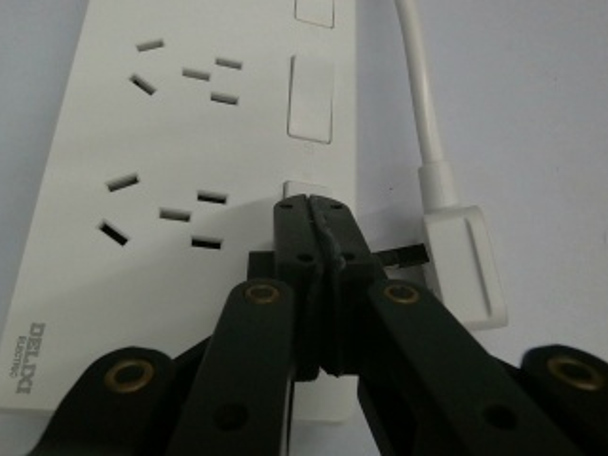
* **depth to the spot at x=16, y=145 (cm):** 12.2
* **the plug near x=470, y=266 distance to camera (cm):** 11.9
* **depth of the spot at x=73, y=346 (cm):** 9.2
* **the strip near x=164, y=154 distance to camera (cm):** 11.1
